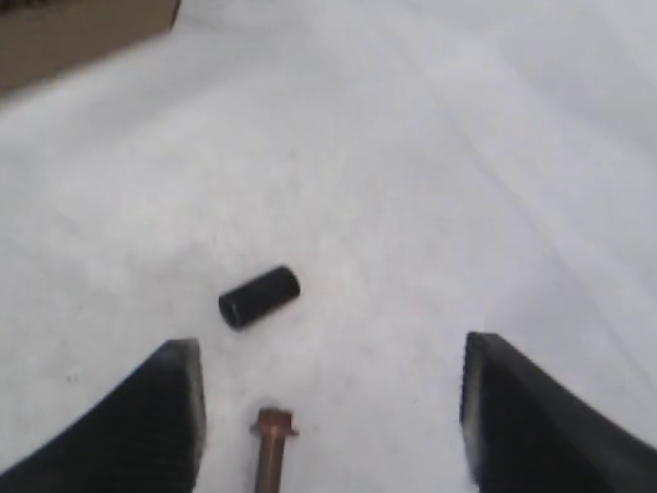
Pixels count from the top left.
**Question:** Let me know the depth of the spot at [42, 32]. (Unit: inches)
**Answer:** Approximately 11.7 in.

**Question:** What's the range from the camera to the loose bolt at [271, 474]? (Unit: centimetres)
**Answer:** Roughly 26.7 cm.

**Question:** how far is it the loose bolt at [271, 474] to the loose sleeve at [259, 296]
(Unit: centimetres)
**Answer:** 7.9 cm

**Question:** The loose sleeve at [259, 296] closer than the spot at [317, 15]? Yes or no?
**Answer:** yes

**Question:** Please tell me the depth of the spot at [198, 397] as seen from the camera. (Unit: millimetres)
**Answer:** I'd say 122 mm.

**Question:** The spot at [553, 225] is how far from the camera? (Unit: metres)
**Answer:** Roughly 0.418 m from the viewpoint.

